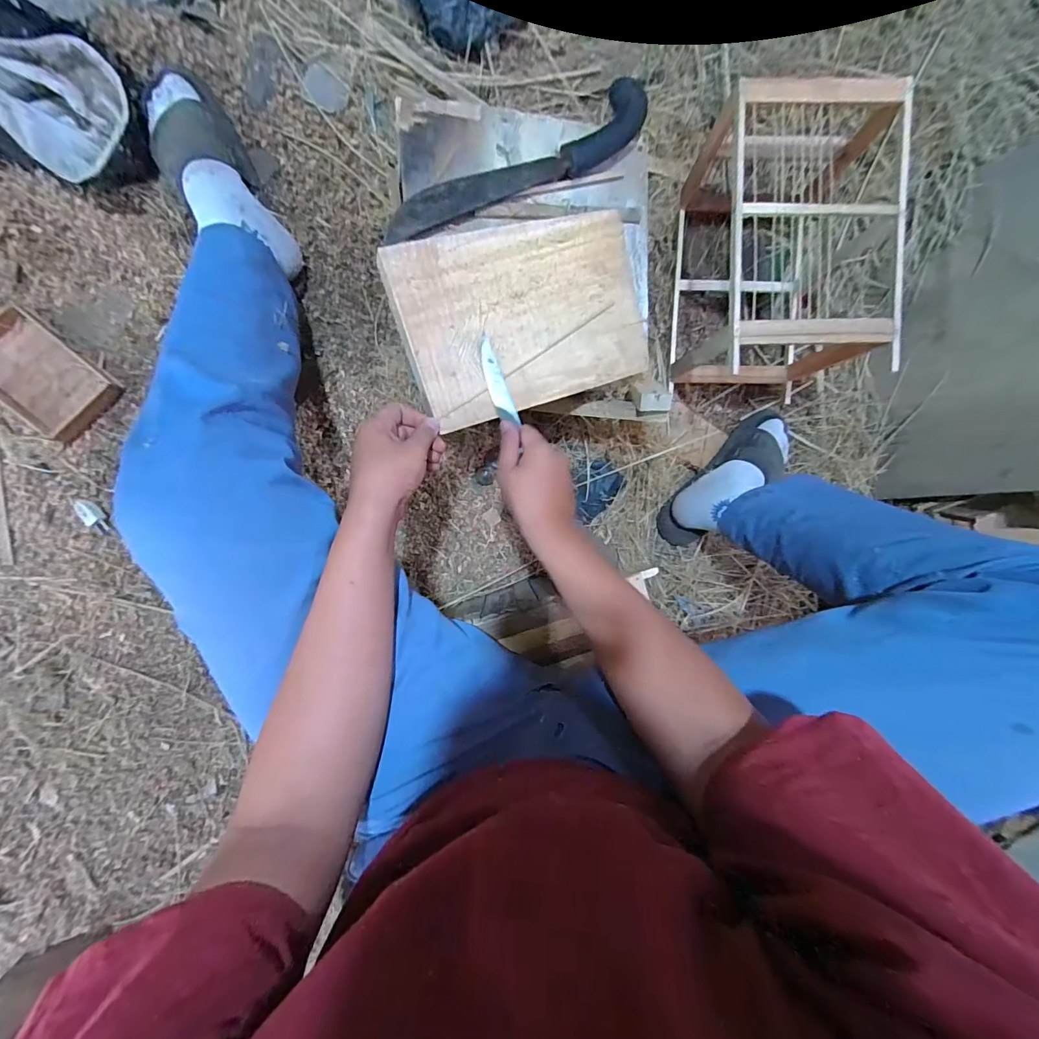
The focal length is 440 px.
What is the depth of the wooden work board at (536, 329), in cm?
50.1
